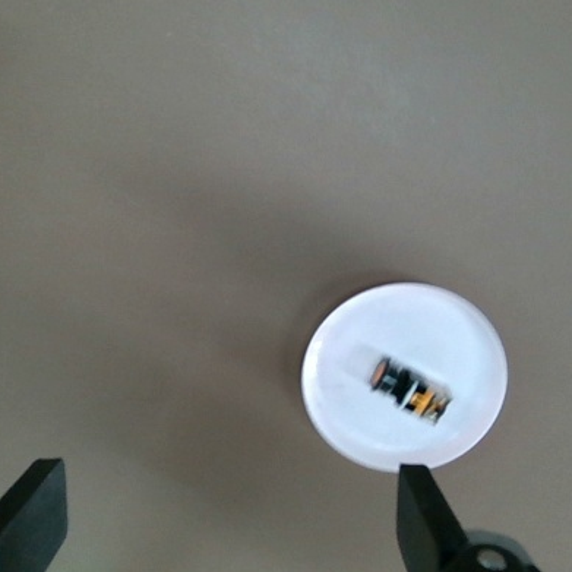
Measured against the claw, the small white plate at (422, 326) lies right.
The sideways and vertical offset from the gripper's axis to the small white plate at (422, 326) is 150mm right and 33mm down.
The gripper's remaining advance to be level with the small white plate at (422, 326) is 356mm.
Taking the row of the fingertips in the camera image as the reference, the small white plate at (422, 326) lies above it.
